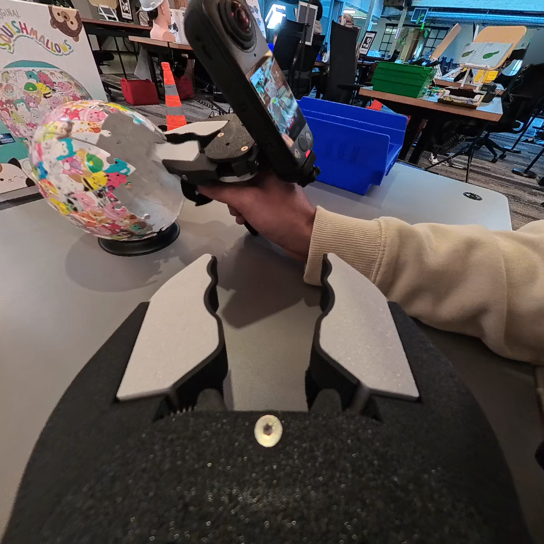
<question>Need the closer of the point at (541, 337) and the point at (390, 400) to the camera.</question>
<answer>the point at (390, 400)</answer>
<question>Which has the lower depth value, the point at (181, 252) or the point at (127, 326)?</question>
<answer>the point at (127, 326)</answer>
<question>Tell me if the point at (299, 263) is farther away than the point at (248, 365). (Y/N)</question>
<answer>Y</answer>
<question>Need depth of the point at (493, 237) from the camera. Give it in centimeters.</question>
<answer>20.0 cm</answer>
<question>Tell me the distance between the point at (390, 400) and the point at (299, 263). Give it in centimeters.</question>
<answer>22.2 cm</answer>
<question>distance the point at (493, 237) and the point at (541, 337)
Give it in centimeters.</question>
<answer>8.8 cm</answer>
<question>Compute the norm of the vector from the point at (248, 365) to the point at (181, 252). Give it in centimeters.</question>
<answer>15.8 cm</answer>
